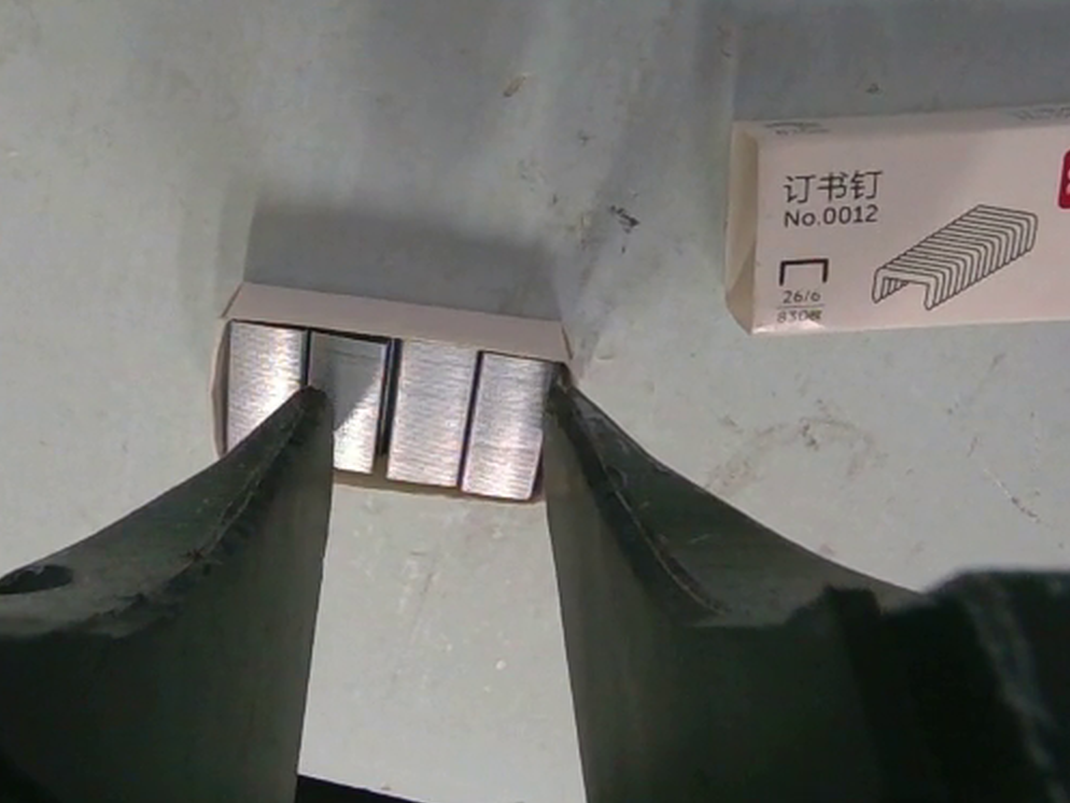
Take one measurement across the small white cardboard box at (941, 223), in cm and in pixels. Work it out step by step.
Real size ≈ 3.1 cm
Edges: (936, 114), (946, 324)
Size in the image = √((946 − 936)² + (324 − 114)²) = 210 px
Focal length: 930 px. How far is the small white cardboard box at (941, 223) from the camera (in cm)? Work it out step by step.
Depth = focal length × real size / size in the image = 930 × 3.1 / 210 = 13.7 cm
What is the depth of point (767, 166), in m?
0.129
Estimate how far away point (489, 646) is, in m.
0.189
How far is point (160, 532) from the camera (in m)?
0.089
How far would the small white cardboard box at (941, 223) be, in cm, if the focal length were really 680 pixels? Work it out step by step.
Depth = focal length × real size / size in the image = 680 × 3.1 / 210 = 10.0 cm
